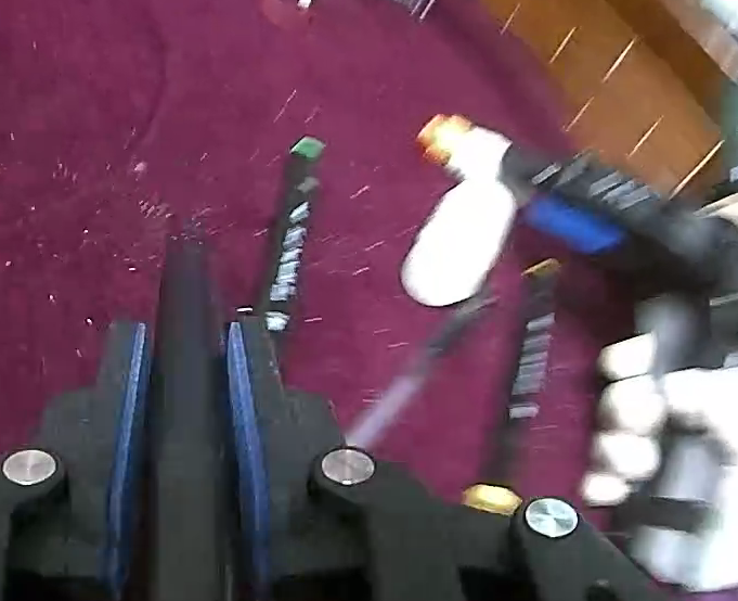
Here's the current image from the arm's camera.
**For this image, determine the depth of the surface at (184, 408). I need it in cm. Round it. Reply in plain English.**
The depth of the surface at (184, 408) is 10 centimeters.

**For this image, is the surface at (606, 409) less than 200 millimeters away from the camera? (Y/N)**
N

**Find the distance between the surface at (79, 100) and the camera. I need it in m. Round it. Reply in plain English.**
Relative to the camera, the surface at (79, 100) sits at a depth of 0.25 meters.

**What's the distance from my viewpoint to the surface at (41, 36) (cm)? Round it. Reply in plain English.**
In camera coordinates, the surface at (41, 36) has a depth of 25 centimeters.

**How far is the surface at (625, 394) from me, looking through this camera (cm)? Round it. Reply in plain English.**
In camera coordinates, the surface at (625, 394) has a depth of 29 centimeters.

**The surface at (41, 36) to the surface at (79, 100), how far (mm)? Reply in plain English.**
A string stretched from the surface at (41, 36) to the surface at (79, 100) would measure 43 millimeters.

